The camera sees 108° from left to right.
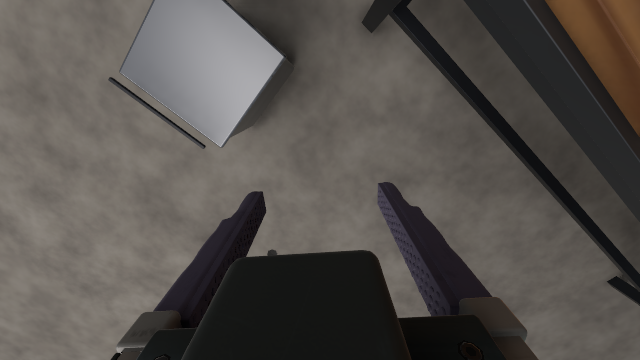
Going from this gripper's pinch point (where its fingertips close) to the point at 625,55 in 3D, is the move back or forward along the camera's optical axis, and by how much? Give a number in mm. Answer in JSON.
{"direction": "forward", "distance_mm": 93}

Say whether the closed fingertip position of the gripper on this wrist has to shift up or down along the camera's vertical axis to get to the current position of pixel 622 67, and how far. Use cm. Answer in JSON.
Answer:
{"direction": "up", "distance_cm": 14.5}

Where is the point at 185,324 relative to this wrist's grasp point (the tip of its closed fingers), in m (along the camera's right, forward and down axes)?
(-0.043, -0.094, 0.033)

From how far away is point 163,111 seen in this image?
1.095 meters

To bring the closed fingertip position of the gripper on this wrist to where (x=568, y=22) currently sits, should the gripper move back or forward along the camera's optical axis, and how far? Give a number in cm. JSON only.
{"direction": "forward", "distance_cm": 11.0}

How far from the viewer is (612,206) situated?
125.3cm

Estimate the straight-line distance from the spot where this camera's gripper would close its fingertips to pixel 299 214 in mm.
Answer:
1140

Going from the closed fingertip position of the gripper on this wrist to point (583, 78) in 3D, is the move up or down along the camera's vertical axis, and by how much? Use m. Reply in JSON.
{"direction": "up", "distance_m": 0.147}

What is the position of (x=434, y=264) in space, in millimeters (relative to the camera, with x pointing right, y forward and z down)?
(43, 87, 32)

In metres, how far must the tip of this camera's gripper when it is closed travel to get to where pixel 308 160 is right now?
1.015

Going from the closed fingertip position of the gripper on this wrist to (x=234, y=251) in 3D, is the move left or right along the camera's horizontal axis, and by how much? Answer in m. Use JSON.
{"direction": "left", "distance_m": 0.041}

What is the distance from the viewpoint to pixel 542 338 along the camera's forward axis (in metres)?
1.629

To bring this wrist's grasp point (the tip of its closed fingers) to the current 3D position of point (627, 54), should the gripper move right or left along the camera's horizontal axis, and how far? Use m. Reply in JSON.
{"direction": "right", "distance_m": 0.341}

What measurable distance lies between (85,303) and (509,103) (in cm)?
273.5

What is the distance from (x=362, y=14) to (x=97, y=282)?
2.134 metres

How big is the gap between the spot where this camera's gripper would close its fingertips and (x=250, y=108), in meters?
0.647

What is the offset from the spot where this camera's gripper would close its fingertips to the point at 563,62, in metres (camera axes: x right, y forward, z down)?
(0.321, 0.140, -0.168)

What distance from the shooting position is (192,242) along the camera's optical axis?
1363 mm

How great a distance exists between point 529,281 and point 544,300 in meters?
0.215

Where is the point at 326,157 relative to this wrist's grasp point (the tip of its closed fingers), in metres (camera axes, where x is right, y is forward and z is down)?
(0.032, 1.001, -0.125)
